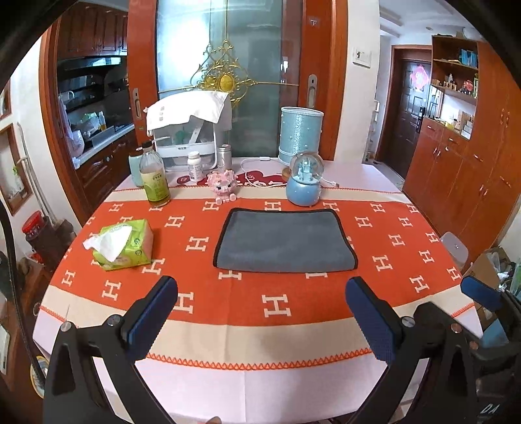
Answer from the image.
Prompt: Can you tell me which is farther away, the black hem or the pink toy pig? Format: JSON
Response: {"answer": "pink toy pig"}

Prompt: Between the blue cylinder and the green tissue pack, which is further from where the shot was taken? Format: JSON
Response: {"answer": "blue cylinder"}

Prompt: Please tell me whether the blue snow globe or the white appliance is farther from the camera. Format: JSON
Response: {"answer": "white appliance"}

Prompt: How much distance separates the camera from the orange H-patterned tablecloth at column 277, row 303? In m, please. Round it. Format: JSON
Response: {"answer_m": 0.34}

